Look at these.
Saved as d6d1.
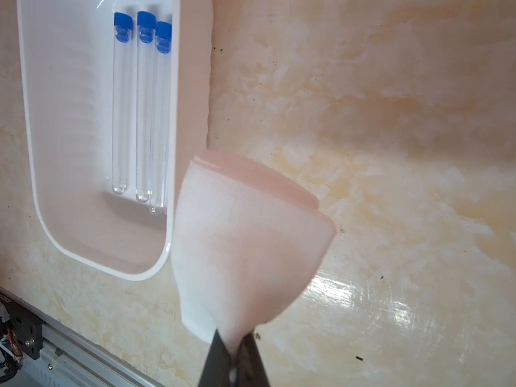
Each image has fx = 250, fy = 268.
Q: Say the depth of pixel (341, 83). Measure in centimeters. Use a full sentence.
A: From the look of it, pixel (341, 83) is 19 centimeters from the camera.
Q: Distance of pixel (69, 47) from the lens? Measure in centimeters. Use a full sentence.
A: From the look of it, pixel (69, 47) is 23 centimeters from the camera.
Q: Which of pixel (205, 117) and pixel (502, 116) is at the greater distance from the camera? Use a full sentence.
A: Between pixel (205, 117) and pixel (502, 116), the greater distance from the camera belongs to pixel (205, 117).
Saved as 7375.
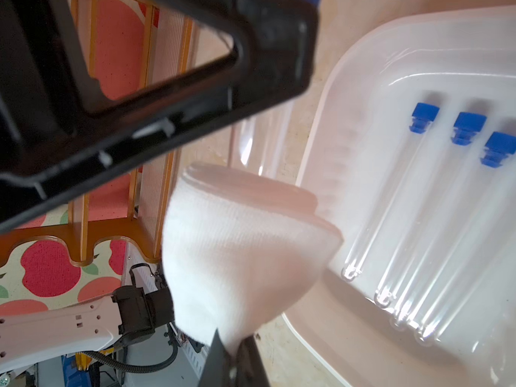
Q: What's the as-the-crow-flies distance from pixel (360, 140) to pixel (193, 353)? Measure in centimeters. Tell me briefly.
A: Pixel (360, 140) and pixel (193, 353) are 46 centimeters apart.
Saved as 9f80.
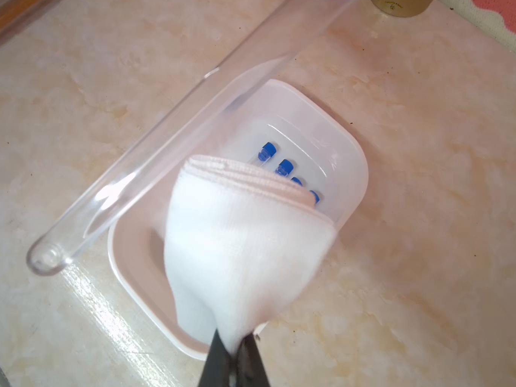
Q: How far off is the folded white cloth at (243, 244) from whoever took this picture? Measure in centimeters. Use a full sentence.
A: Along the camera's viewing axis, the folded white cloth at (243, 244) is 8 centimeters out.
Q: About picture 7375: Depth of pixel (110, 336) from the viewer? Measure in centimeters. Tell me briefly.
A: Pixel (110, 336) sits 37 centimeters from the camera.
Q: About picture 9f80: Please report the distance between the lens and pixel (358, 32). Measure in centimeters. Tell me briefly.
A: In camera coordinates, pixel (358, 32) has a depth of 38 centimeters.
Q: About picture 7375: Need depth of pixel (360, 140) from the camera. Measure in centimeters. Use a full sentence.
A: The distance from the camera to pixel (360, 140) comes out to 26 centimeters.
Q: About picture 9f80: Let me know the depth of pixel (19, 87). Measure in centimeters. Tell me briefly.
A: Pixel (19, 87) sits 31 centimeters from the camera.
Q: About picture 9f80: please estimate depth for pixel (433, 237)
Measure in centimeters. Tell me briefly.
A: Looking through the camera, pixel (433, 237) is about 32 centimeters away.
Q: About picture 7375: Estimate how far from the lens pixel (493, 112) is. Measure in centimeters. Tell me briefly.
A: The distance between the lens and pixel (493, 112) is 19 centimeters.
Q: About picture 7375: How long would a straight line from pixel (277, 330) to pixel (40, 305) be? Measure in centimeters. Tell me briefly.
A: The estimated distance from pixel (40, 305) to pixel (277, 330) is 69 centimeters.
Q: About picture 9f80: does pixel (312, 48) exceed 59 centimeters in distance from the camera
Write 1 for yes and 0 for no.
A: 0
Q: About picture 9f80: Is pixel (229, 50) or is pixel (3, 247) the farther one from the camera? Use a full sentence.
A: Between pixel (229, 50) and pixel (3, 247), the object deeper in the scene is pixel (229, 50).
